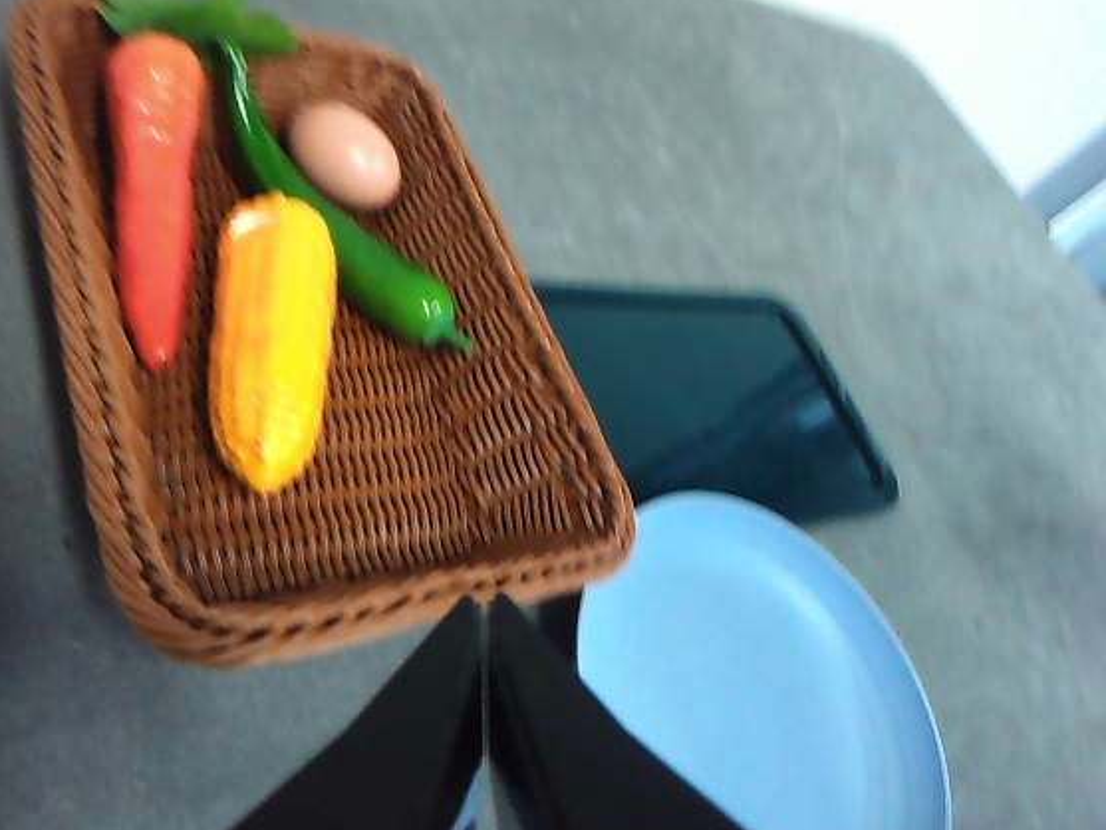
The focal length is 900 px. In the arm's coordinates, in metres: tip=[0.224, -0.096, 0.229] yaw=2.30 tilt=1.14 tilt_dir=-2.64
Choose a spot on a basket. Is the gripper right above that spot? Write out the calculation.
Basket: pixel (136, 501)
Where the gripper would land: below the picture
Error right in the picture ≈ -0.049 m
Error up in the picture ≈ 0.096 m
Picture right, in the arm's axes = (cos(yaw), sin(yaw)) = (cos(2.30), sin(2.30)) = (-0.666, 0.746)
Picture up, in the arm's axes = (-sin(yaw), cos(yaw)) = (-0.746, -0.666)
Move = error right × picture right + error up × picture up = -0.049 × (-0.666, 0.746) + 0.096 × (-0.746, -0.666) = (-0.039, -0.100) m
New position = tip + move = (0.224, -0.096) + (-0.039, -0.100) = (0.185, -0.196) m
Distance to move = √((-0.039)² + (-0.100)²) = 0.107 m
Lined up (within 0.02 m)? 0.107 ≥ 0.02, so no
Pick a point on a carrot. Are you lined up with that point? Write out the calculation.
Carrot: pixel (153, 183)
Where the gripper would land: below the picture
Error right in the picture ≈ -0.077 m
Error up in the picture ≈ 0.242 m
Picture right, in the arm's axes = (cos(yaw), sin(yaw)) = (cos(2.30), sin(2.30)) = (-0.666, 0.746)
Picture up, in the arm's axes = (-sin(yaw), cos(yaw)) = (-0.746, -0.666)
Move = error right × picture right + error up × picture up = -0.077 × (-0.666, 0.746) + 0.242 × (-0.746, -0.666) = (-0.129, -0.219) m
New position = tip + move = (0.224, -0.096) + (-0.129, -0.219) = (0.095, -0.315) m
Distance to move = √((-0.129)² + (-0.219)²) = 0.254 m
Lined up (within 0.02 m)? 0.254 ≥ 0.02, so no
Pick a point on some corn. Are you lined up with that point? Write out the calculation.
Corn: pixel (273, 338)
Where the gripper would land: below the picture
Error right in the picture ≈ -0.021 m
Error up in the picture ≈ 0.177 m
Picture right, in the arm's axes = (cos(yaw), sin(yaw)) = (cos(2.30), sin(2.30)) = (-0.666, 0.746)
Picture up, in the arm's axes = (-sin(yaw), cos(yaw)) = (-0.746, -0.666)
Move = error right × picture right + error up × picture up = -0.021 × (-0.666, 0.746) + 0.177 × (-0.746, -0.666) = (-0.118, -0.134) m
New position = tip + move = (0.224, -0.096) + (-0.118, -0.134) = (0.106, -0.230) m
Distance to move = √((-0.118)² + (-0.134)²) = 0.179 m
Lined up (within 0.02 m)? 0.179 ≥ 0.02, so no
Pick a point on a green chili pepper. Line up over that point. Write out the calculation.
Green chili pepper: pixel (354, 255)
Where the gripper would land: below the picture
Error right in the picture ≈ 0.008 m
Error up in the picture ≈ 0.256 m
Picture right, in the arm's axes = (cos(yaw), sin(yaw)) = (cos(2.30), sin(2.30)) = (-0.666, 0.746)
Picture up, in the arm's axes = (-sin(yaw), cos(yaw)) = (-0.746, -0.666)
Move = error right × picture right + error up × picture up = 0.008 × (-0.666, 0.746) + 0.256 × (-0.746, -0.666) = (-0.196, -0.165) m
New position = tip + move = (0.224, -0.096) + (-0.196, -0.165) = (0.028, -0.261) m
Distance to move = √((-0.196)² + (-0.165)²) = 0.256 m
Lined up to begin with (within 0.02 m)? 0.256 ≥ 0.02, so no
